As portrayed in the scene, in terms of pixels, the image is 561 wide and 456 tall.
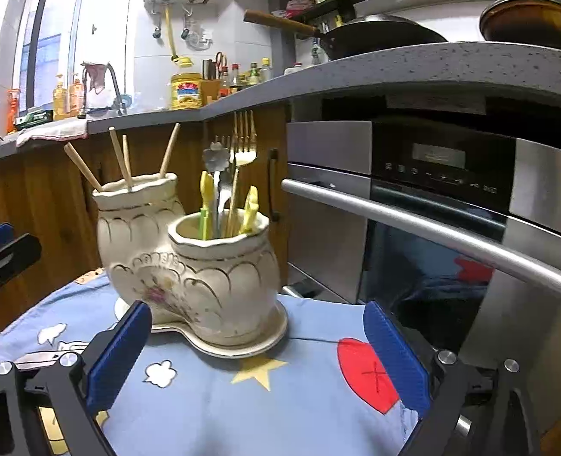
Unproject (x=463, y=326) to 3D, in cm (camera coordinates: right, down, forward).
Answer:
(22.9, 11.9, 25.3)

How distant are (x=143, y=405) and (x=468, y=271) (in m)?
0.363

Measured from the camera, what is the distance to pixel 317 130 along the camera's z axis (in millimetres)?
403

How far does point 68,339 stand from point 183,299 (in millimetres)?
171

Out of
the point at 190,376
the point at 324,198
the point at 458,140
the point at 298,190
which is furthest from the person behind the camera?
the point at 298,190

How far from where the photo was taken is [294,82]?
14.81 inches

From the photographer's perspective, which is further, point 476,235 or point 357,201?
point 357,201

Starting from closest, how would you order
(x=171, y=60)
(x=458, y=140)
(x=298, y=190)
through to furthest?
1. (x=458, y=140)
2. (x=298, y=190)
3. (x=171, y=60)

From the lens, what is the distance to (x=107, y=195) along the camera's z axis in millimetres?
174

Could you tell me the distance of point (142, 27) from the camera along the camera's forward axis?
96.1 cm

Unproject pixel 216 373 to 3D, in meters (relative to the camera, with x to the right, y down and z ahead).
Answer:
(-0.052, 0.124, 0.196)

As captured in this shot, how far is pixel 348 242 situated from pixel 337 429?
29.1 centimetres

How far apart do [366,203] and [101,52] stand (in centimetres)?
163.0

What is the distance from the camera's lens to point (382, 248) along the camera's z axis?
1.197 ft

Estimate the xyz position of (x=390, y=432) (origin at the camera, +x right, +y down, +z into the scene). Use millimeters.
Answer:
(84, 145, 136)

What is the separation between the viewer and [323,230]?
1.463 feet

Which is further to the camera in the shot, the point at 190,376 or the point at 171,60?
the point at 171,60

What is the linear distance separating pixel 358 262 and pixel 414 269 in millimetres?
90

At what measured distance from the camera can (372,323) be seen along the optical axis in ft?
0.333

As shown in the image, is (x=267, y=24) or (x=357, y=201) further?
(x=267, y=24)

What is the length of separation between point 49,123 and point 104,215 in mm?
1290

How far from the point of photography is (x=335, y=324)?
255 millimetres

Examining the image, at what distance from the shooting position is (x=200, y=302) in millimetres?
179
